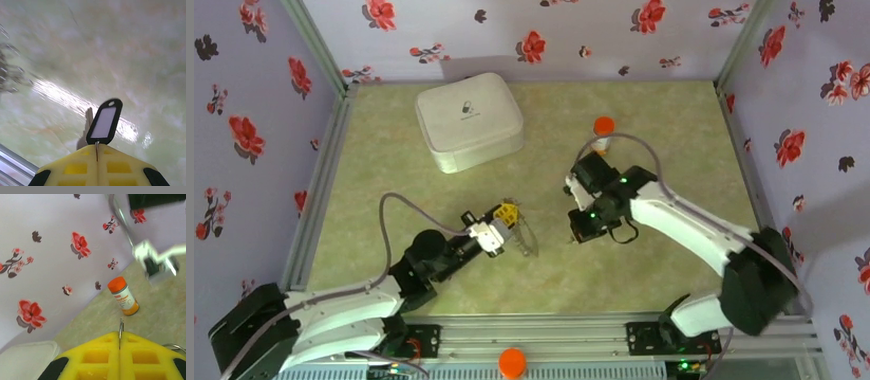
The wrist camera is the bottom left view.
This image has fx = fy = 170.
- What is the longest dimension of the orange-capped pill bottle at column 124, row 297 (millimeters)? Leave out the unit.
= 116
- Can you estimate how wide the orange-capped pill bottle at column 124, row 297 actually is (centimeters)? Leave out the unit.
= 4.7
